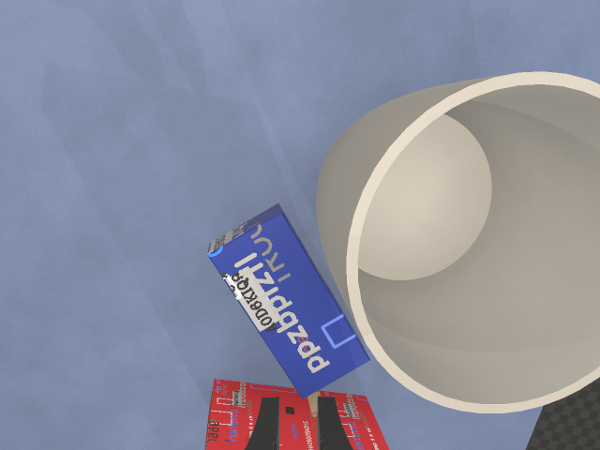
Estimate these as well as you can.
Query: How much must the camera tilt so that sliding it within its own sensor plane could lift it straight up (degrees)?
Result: 75 deg
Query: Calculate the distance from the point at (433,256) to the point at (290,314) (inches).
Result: 3.4 inches
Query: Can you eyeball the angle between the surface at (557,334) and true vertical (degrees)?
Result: 1 deg
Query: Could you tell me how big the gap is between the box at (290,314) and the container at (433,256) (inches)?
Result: 0.3 inches
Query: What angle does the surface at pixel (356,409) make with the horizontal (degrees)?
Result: 90 deg
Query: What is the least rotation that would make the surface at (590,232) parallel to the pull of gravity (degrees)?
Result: 2 deg
